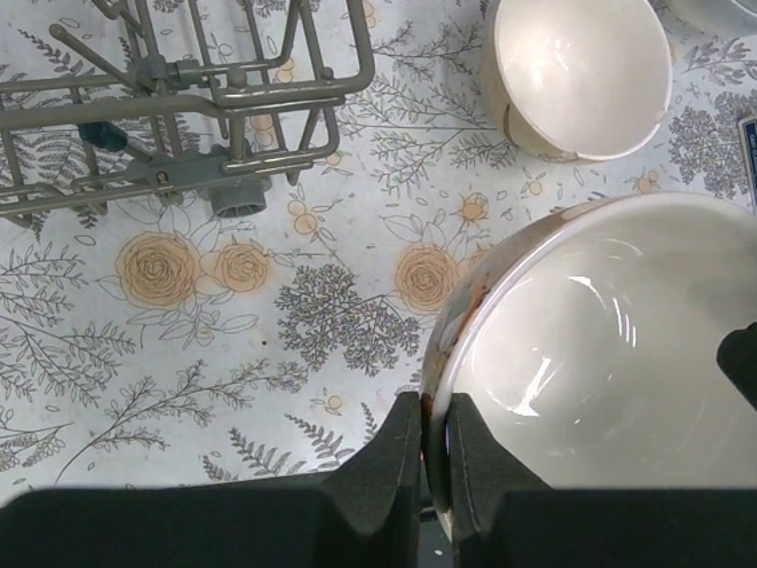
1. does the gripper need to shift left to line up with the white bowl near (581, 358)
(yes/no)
No.
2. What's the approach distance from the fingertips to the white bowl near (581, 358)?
~3.2 cm.
